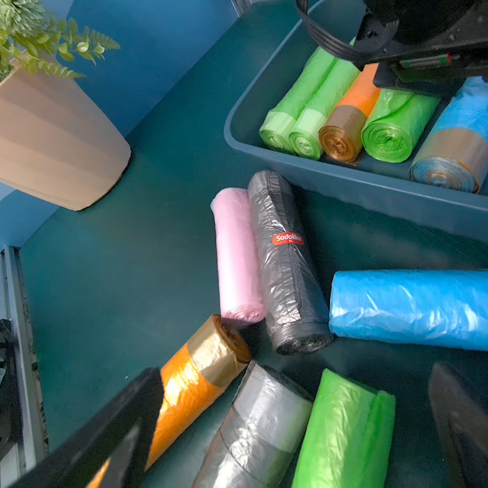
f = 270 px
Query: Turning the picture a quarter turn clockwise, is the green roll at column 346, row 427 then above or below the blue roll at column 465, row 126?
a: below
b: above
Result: b
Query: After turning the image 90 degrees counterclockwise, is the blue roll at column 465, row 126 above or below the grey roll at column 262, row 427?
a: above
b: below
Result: a
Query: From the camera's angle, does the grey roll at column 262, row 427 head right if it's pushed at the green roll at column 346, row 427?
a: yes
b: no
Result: a
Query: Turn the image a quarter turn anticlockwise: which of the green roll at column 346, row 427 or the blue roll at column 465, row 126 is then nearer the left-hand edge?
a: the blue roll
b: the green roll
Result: a
